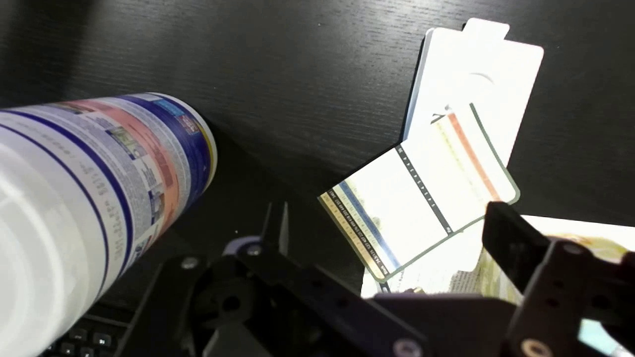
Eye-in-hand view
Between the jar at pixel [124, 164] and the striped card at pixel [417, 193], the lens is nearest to the jar.
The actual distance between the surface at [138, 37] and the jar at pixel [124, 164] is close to 17.8 centimetres.
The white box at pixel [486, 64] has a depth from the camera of 30.1 centimetres.
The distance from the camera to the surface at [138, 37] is 31.2 centimetres.
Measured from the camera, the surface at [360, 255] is 33.1 centimetres away.
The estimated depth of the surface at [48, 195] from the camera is 13.9 centimetres.
